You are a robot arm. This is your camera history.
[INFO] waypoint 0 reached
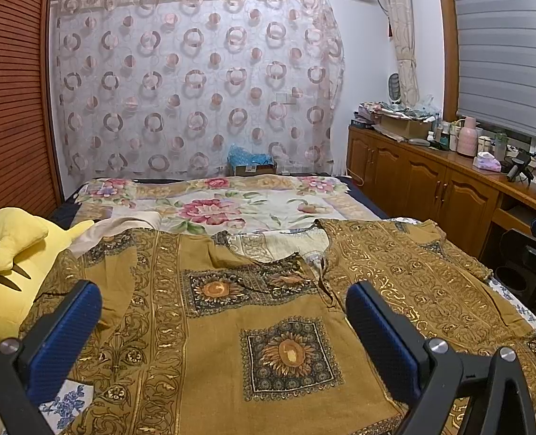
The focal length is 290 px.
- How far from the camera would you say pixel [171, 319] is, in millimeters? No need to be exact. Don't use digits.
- three hundred five millimetres
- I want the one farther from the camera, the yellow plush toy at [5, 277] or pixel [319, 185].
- pixel [319, 185]
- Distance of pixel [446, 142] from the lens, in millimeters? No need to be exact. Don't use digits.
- one thousand six hundred seventy millimetres
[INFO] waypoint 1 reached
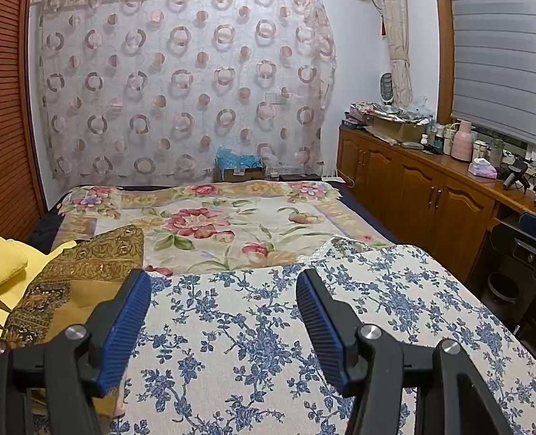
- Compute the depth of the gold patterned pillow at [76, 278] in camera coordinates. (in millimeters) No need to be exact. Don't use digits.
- three hundred thirty-one millimetres
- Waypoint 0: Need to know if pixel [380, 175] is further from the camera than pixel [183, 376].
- yes
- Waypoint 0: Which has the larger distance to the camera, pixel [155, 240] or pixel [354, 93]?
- pixel [354, 93]
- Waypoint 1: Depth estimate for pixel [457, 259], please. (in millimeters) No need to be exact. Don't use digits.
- one thousand three hundred one millimetres
